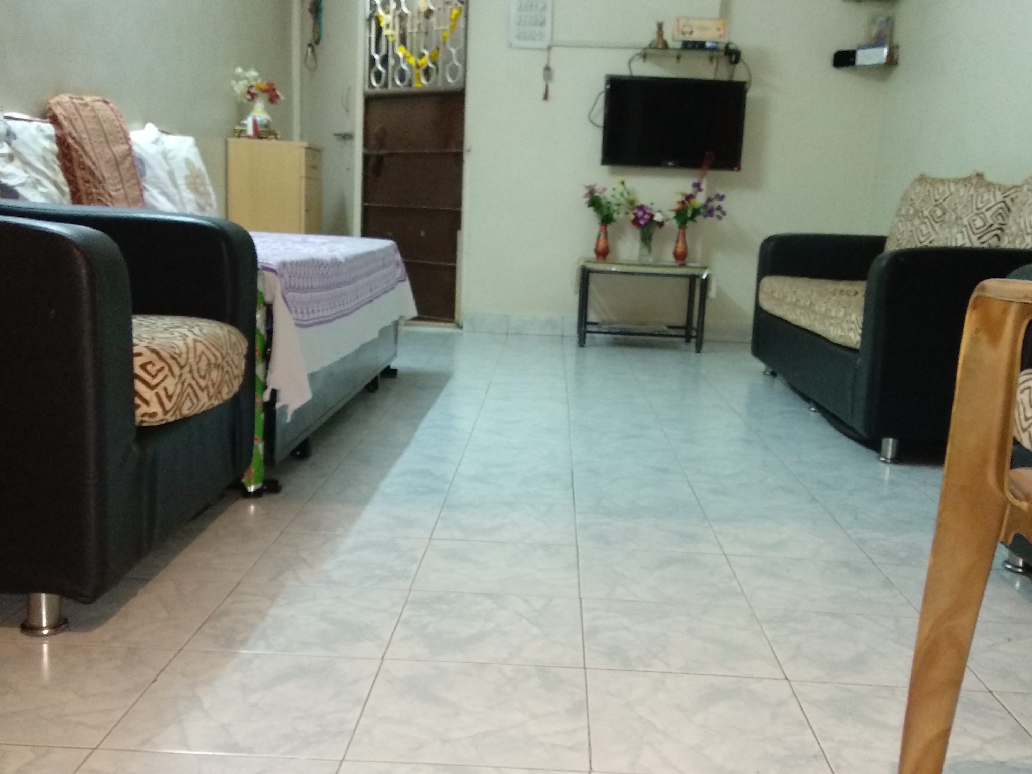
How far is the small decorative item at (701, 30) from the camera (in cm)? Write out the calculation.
Edge pixels: (674, 28), (728, 30)
True span: about 28.3 cm
Span in pixels = sqrt((728 - 674)^2 + (30 - 28)^2) = 54 px
Focal length: about 1040 px
Distance from the camera = focal length * true span / span in pixels = 1040 * 28.3 / 54 = 545.0 cm
